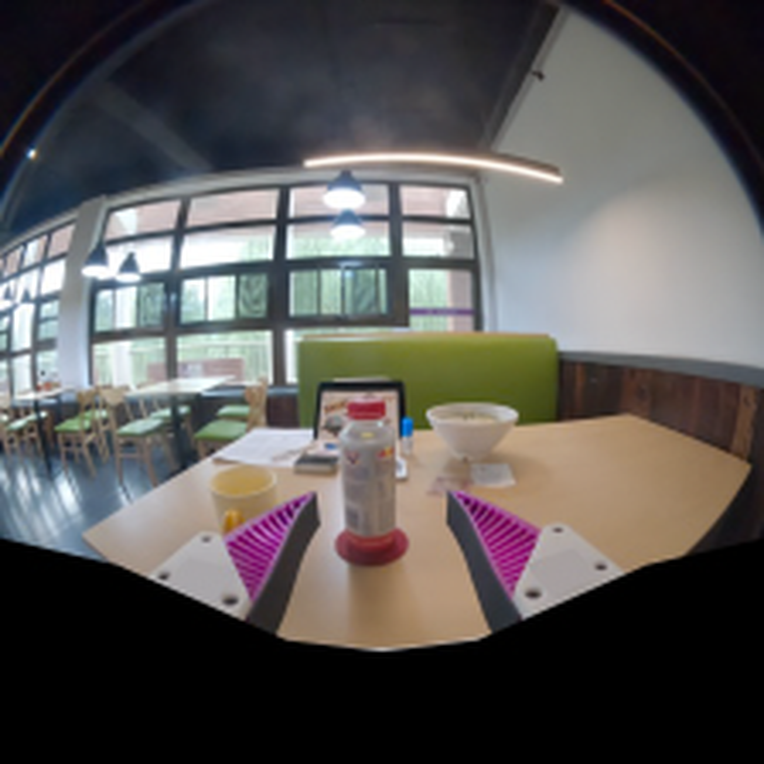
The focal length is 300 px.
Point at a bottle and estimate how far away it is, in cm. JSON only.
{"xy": [366, 441], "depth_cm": 27.9}
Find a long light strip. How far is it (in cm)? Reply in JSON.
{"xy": [503, 162], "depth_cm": 92.2}
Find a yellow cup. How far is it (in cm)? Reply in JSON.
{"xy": [247, 482], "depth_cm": 35.3}
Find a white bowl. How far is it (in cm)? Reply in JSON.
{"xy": [472, 431], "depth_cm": 50.3}
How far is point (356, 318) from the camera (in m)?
2.998
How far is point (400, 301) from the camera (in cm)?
296.1
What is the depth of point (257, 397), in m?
1.938
